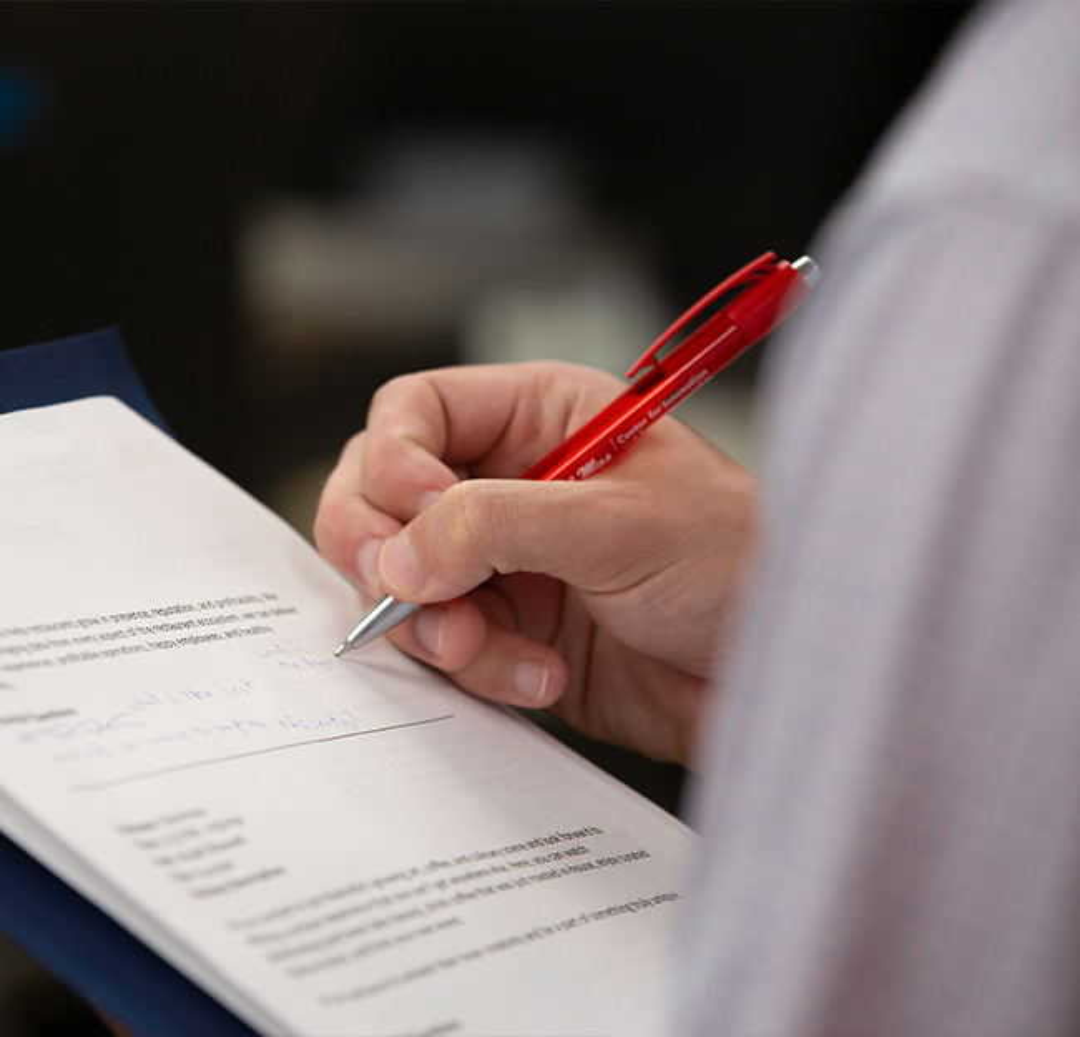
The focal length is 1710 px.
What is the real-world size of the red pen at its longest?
13 centimeters.
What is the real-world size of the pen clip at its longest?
4 centimeters.
